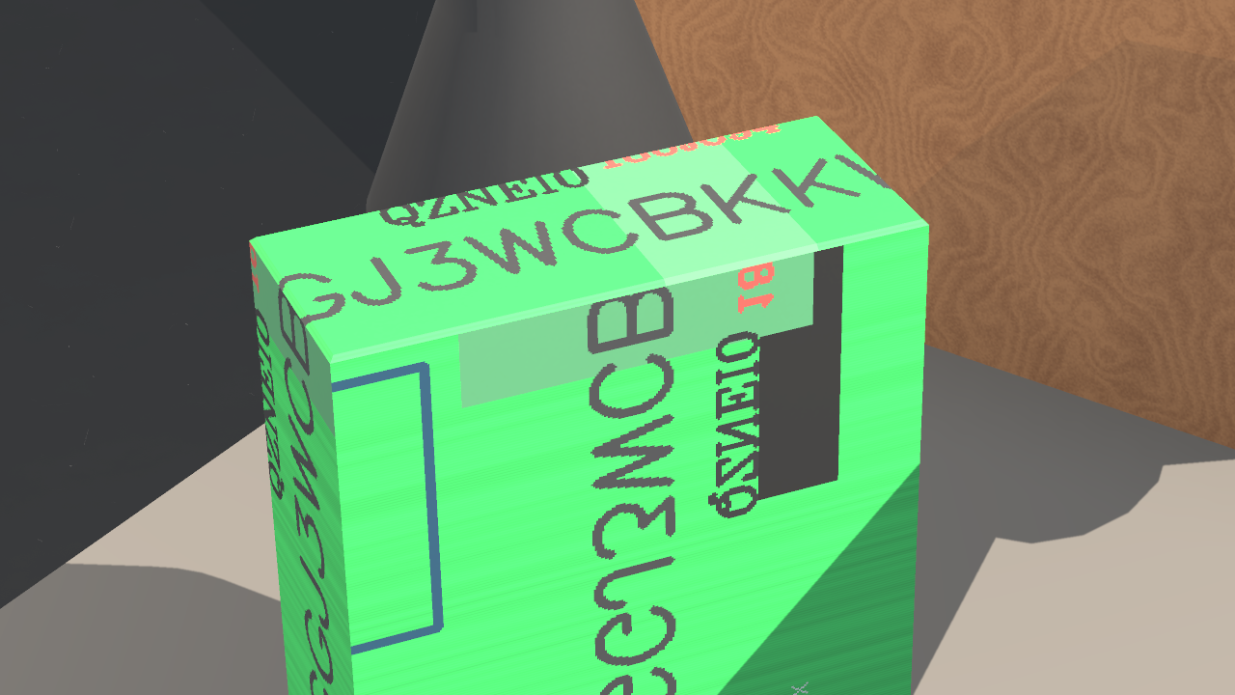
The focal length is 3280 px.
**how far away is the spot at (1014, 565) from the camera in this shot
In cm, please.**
approximately 70.5 cm

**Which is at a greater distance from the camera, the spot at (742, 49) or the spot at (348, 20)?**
the spot at (348, 20)

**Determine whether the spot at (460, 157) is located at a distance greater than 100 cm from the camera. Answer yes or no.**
no

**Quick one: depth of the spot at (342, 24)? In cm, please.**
approximately 254.9 cm

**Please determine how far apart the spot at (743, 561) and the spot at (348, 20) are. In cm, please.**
approximately 209.5 cm

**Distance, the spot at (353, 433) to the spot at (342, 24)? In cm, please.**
approximately 212.1 cm

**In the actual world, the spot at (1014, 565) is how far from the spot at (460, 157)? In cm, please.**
approximately 21.7 cm

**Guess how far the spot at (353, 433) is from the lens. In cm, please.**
approximately 45.3 cm

